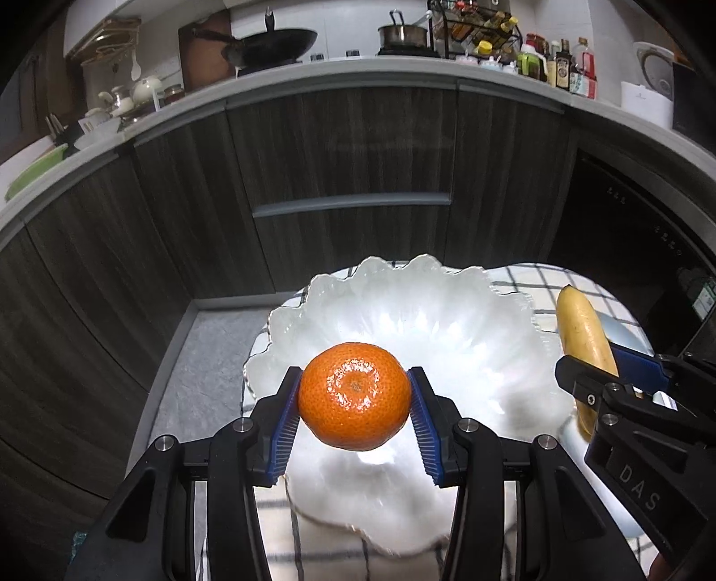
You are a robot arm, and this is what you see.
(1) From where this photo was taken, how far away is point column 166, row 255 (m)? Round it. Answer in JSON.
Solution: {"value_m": 0.84}
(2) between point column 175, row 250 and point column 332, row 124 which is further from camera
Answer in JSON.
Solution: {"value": "point column 175, row 250"}
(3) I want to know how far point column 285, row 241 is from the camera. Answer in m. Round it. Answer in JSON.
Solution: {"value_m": 0.84}
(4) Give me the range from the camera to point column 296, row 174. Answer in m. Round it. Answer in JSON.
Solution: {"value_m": 0.69}
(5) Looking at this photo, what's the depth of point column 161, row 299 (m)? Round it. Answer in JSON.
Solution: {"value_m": 0.82}
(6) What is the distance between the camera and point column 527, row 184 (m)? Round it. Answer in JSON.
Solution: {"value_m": 0.68}
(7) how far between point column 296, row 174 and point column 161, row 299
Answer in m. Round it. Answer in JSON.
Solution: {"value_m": 0.65}
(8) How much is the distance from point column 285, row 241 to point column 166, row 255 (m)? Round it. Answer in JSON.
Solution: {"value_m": 0.48}
